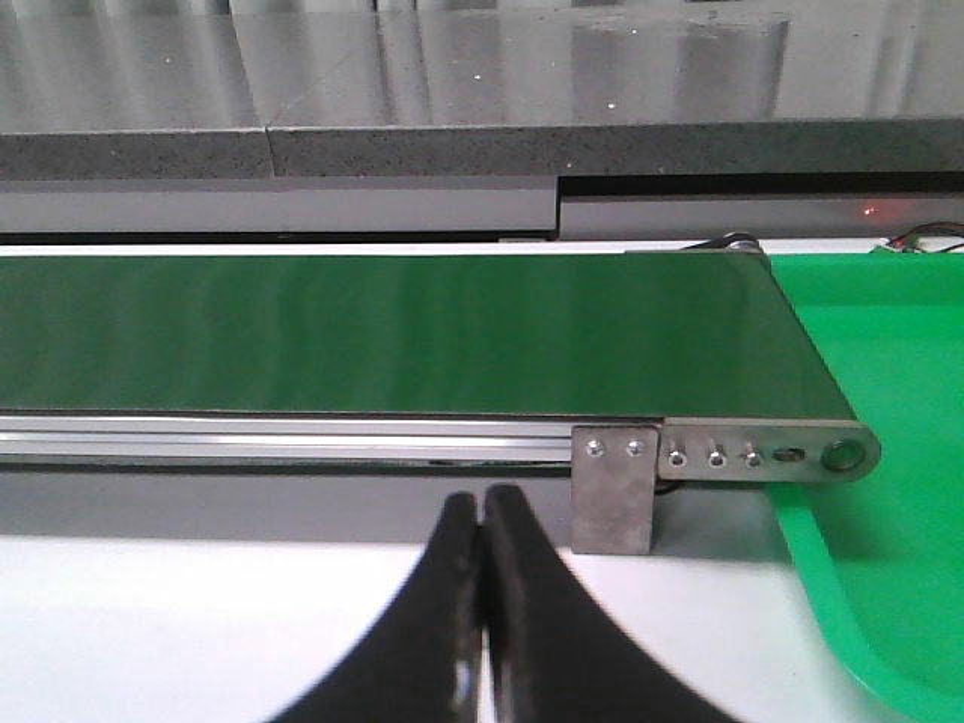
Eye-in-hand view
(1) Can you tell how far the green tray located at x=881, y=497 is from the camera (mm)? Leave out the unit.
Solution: 340
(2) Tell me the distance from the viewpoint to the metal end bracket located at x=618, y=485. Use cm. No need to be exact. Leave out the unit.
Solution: 30
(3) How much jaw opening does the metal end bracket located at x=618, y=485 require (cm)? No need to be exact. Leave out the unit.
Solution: 3
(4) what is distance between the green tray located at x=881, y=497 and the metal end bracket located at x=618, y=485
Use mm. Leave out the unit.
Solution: 133
